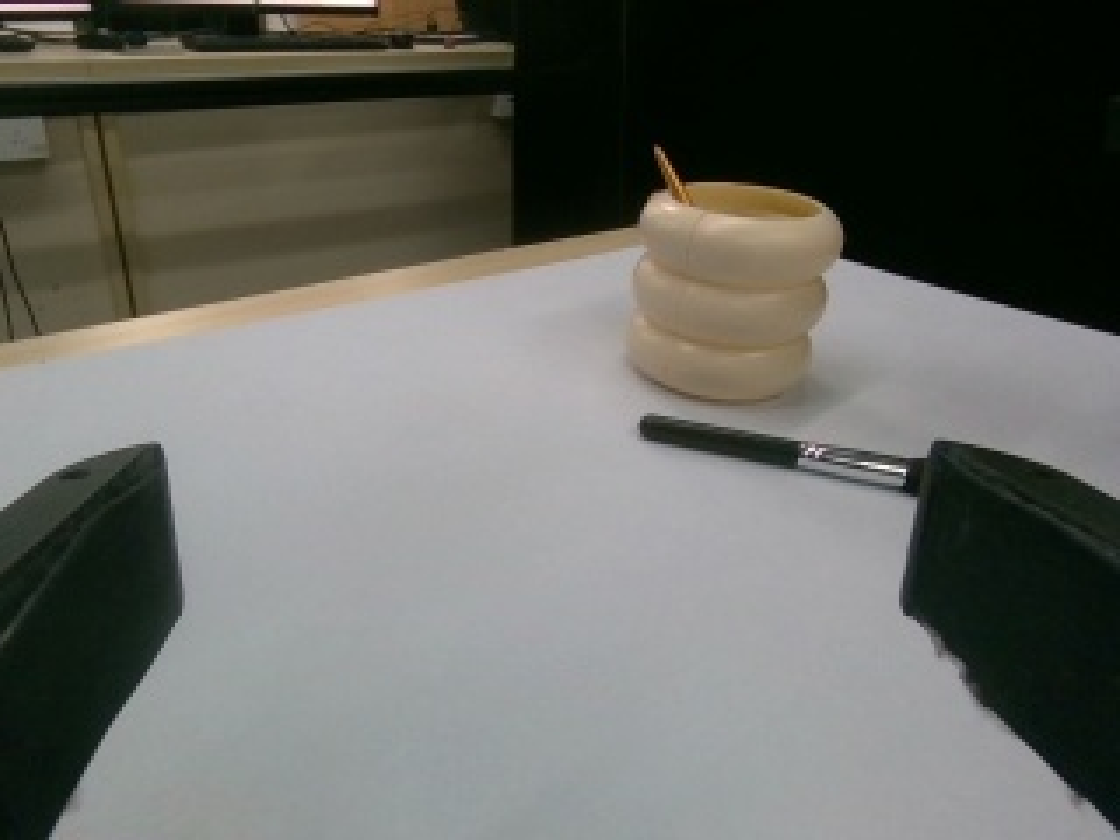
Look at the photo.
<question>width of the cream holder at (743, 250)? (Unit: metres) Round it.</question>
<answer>0.10</answer>
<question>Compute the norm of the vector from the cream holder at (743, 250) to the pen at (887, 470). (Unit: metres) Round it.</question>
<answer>0.12</answer>
